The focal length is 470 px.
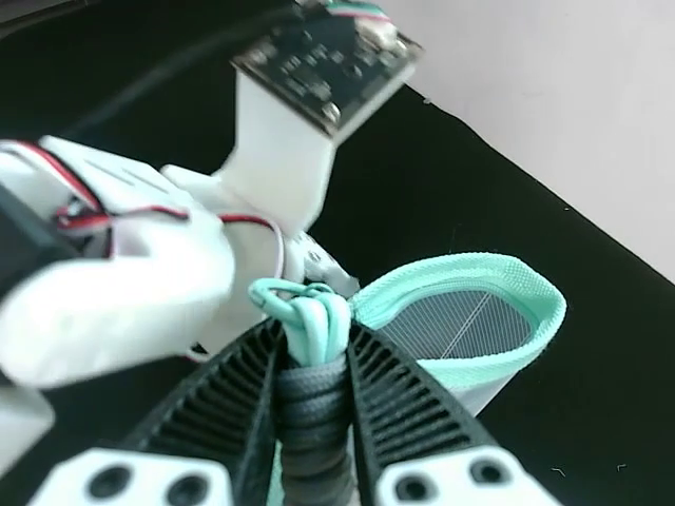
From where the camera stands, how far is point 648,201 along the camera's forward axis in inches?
17.63

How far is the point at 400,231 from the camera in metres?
0.436

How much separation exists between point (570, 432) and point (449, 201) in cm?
22.3

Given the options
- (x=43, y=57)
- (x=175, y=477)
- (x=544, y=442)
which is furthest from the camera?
(x=43, y=57)

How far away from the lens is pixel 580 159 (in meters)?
0.465

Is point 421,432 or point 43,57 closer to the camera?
point 421,432

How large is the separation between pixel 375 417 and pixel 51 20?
0.623 metres

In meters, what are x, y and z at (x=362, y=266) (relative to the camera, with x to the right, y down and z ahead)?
(0.011, 0.011, 0.411)

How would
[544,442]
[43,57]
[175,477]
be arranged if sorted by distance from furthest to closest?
[43,57] > [544,442] > [175,477]

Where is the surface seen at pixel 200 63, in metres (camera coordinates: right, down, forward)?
(-0.162, -0.206, 0.518)

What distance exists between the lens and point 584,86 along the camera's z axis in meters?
0.422

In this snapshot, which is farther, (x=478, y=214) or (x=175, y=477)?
(x=478, y=214)

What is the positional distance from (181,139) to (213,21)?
189 mm

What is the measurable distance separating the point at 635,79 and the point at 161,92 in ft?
1.442

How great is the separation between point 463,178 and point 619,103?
14.7cm

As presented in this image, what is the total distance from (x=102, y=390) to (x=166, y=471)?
1.021 ft

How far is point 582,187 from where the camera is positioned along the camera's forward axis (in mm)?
479

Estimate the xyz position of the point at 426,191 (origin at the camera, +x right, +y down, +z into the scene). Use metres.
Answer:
(0.075, -0.061, 0.465)

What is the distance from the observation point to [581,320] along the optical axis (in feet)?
1.353

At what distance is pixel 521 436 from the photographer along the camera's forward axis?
1.157ft

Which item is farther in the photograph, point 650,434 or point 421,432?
point 650,434

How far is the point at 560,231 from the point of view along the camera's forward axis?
1.516 ft

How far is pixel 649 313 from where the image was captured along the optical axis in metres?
0.427
